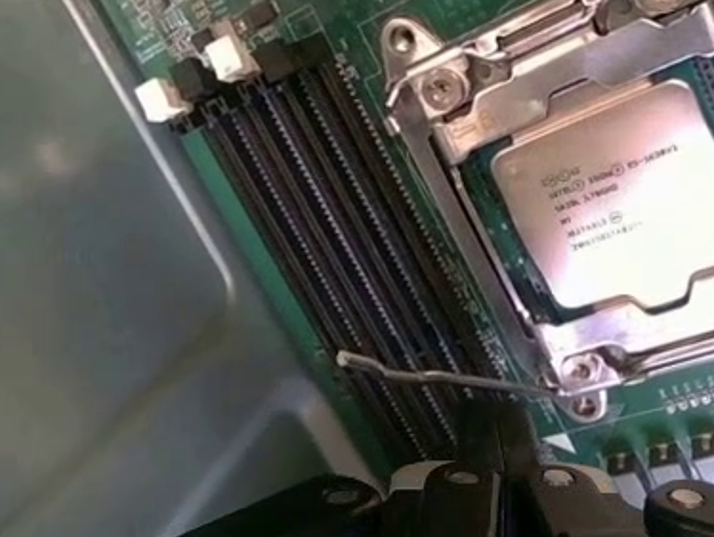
straight-line distance the spot at column 594, row 178 to the cover at pixel column 434, row 138: 3 cm
straight-line distance the spot at column 533, row 123 to the spot at column 260, row 406: 9 cm
straight-line distance the cpu at pixel column 621, row 203 to the spot at column 48, row 65: 12 cm
